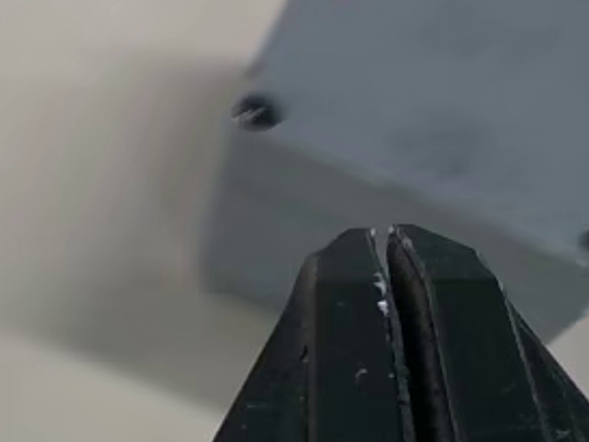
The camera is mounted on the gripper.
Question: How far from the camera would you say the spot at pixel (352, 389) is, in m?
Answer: 0.065

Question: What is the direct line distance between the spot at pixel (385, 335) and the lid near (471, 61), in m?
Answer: 0.090

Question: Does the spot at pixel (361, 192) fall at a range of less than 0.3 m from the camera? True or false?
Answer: true

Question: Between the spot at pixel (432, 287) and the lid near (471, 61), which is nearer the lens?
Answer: spot at pixel (432, 287)

